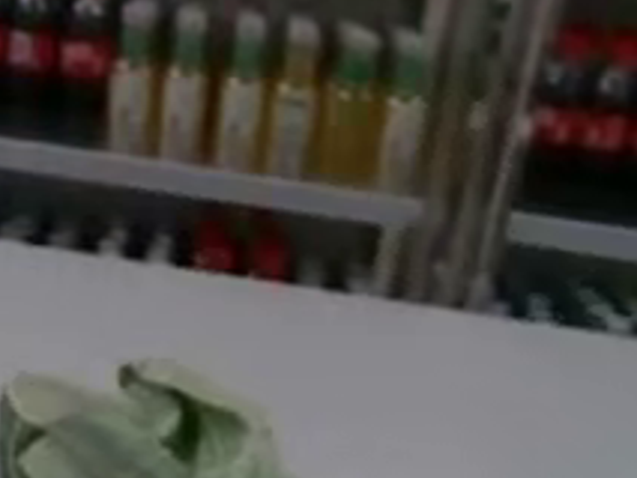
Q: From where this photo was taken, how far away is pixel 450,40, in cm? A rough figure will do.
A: Somewhere near 136 cm.
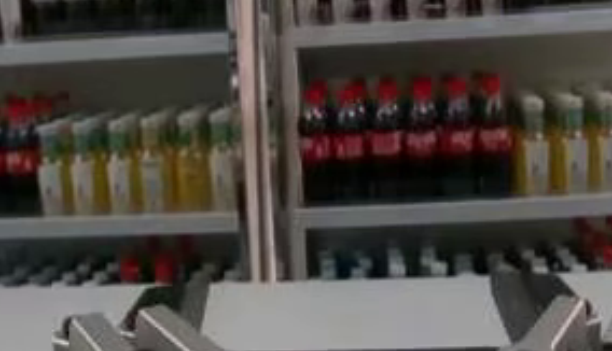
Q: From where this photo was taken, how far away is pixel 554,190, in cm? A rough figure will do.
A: Somewhere near 138 cm.
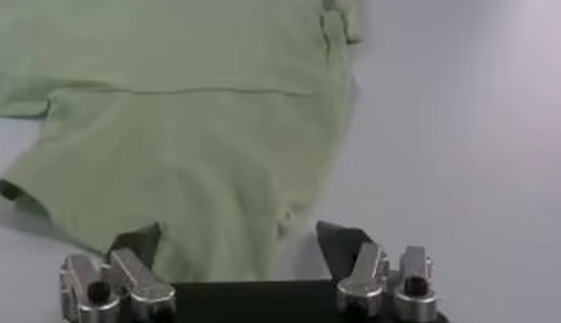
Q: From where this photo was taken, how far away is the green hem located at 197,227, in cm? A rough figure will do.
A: Somewhere near 22 cm.
